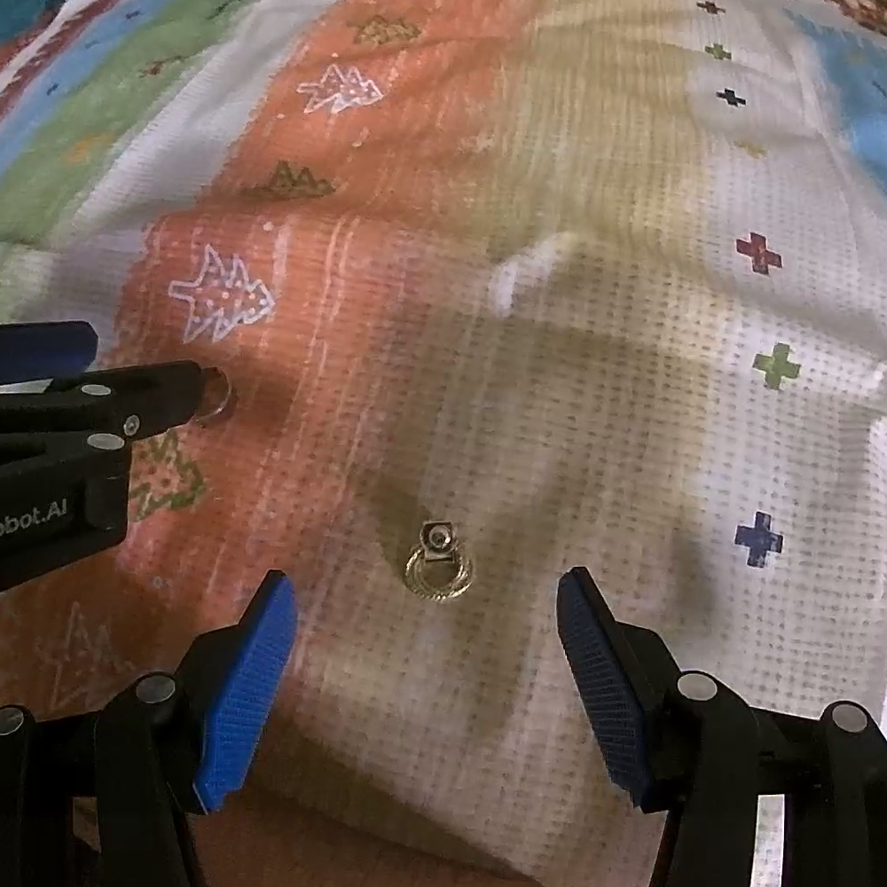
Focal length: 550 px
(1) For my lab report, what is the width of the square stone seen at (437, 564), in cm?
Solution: 1.8
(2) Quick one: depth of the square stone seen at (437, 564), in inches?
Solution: 5.8
